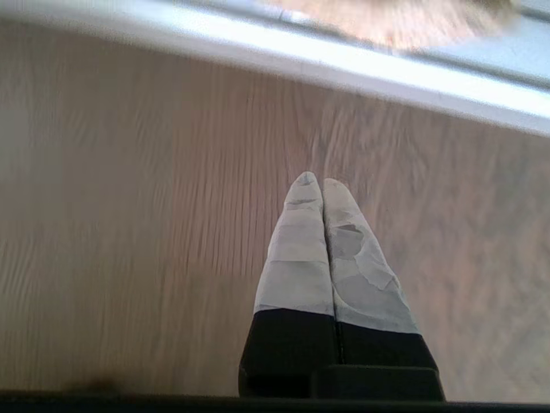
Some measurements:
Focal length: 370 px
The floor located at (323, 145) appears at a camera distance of 0.345 m.
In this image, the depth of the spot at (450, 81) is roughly 0.257 m.
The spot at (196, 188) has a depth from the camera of 0.365 m.
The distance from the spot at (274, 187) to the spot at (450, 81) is 0.177 m.
